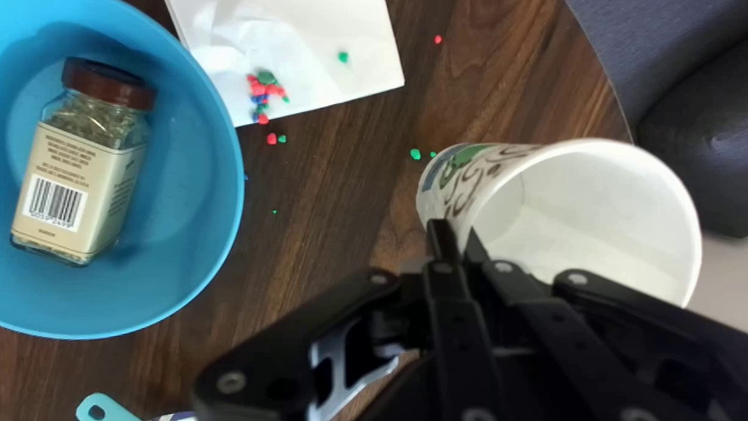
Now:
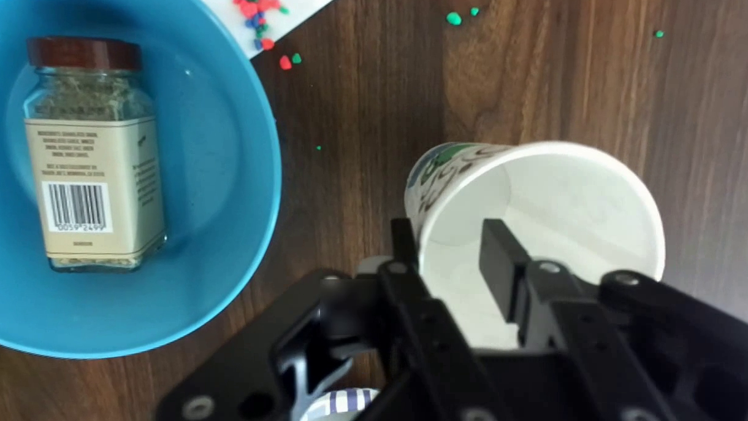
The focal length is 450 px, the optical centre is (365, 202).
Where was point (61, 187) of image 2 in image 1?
[47, 183]
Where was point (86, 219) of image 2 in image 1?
[58, 215]
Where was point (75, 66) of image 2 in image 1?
[98, 98]
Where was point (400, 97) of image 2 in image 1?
[353, 196]
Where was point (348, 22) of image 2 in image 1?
[333, 126]
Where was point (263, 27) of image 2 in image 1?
[264, 106]
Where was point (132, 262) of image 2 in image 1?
[83, 259]
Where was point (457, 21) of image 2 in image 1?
[417, 157]
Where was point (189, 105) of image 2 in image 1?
[180, 143]
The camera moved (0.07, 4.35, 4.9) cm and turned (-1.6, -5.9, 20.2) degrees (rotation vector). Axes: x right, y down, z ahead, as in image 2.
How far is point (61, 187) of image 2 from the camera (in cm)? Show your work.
In image 1: (47, 183)
Lens distortion: small
Without the rotation = (47, 183) rotated by (1.6, 5.9, -20.2) degrees = (121, 268)
Parallax in y = 268 - 187 = 81 px
Pixels from centre = 268 - 202 = 66 px
Depth = (focal length * move down - pixels from centre * move ahead) / parallax = (450 * 4.35 - 66 * 4.9) / 81 = (1957.5 - 323.4) / 81 = 1634.1 / 81 = 20.2 cm
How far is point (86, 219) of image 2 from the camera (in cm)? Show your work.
In image 1: (58, 215)
Lens distortion: small
Without the rotation = (58, 215) rotated by (1.6, 5.9, -20.2) degrees = (141, 293)
Parallax in y = 293 - 219 = 74 px
Pixels from centre = 293 - 202 = 91 px
Depth = (focal length * move down - pixels from centre * move ahead) / parallax = (450 * 4.35 - 91 * 4.9) / 74 = (1957.5 - 445.9) / 74 = 1511.6 / 74 = 20.4 cm
